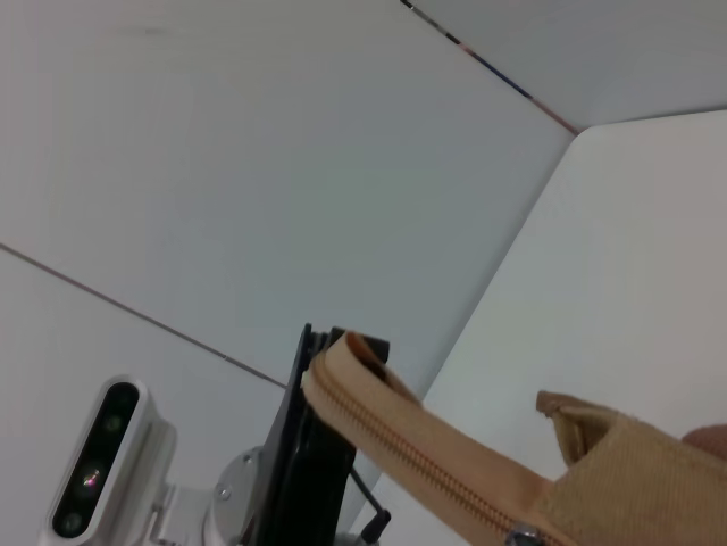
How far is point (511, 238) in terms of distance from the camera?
2.515 feet

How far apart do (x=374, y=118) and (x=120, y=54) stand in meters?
0.246

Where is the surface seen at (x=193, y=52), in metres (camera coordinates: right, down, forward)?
(-0.166, -0.208, 0.648)

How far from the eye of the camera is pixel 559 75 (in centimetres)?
66.9

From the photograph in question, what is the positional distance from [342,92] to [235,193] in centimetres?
14.8

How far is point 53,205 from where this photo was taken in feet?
2.061

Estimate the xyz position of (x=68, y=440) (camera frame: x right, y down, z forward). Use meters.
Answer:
(-0.287, 0.157, 0.659)

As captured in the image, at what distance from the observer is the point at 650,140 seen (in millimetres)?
627

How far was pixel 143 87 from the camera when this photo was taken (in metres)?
0.639

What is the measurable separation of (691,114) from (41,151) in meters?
0.570

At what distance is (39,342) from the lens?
639 mm

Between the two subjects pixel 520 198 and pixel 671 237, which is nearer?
pixel 671 237

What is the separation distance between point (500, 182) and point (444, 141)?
0.079m

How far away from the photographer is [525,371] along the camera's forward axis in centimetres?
60.9

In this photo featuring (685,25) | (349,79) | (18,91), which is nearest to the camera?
(685,25)

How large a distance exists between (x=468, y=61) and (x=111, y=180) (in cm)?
37.7

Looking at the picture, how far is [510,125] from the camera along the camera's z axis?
74.8 centimetres

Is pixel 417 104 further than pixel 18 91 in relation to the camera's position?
Yes

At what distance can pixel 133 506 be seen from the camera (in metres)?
0.270

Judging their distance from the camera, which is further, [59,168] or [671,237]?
[59,168]

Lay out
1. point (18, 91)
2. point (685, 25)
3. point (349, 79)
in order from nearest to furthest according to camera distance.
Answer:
point (685, 25) → point (18, 91) → point (349, 79)

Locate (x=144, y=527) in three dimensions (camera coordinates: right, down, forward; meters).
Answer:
(-0.090, 0.100, 0.277)

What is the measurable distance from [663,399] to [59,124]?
1.788 ft
